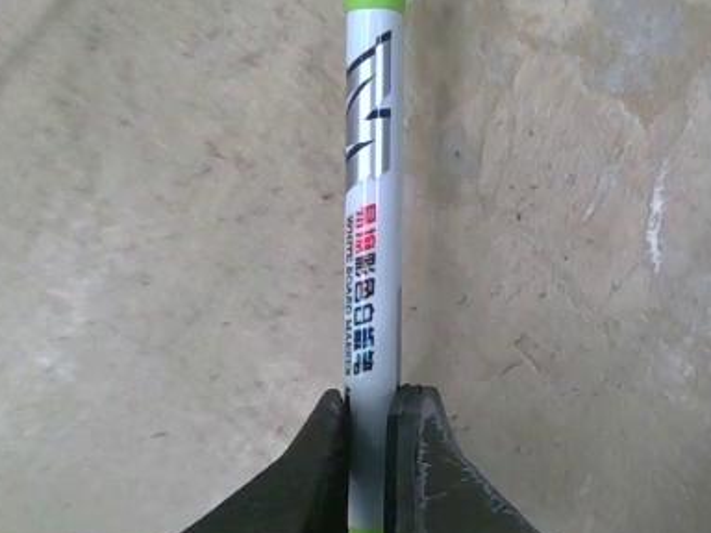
1. Say the depth of the surface at (600, 97). (Unit: inches) No need to be exact. Leave out the unit.
6
2. Find the depth of the surface at (397, 182). (Unit: inches) No need to be exact. Leave out the unit.
5
3. How far back from the lens is the surface at (226, 204)? (Unit: inches) No need to be exact. Leave out the unit.
7
4. depth of the surface at (658, 328)
(Unit: inches) No need to be exact. Leave out the unit.
6
5. Distance, the surface at (473, 145) to the surface at (600, 97)? (Unit: inches) No need to be exact. Leave out the unit.
1
6. Report the depth value at the surface at (36, 483). (Unit: inches) No need to be exact. Leave out the unit.
7
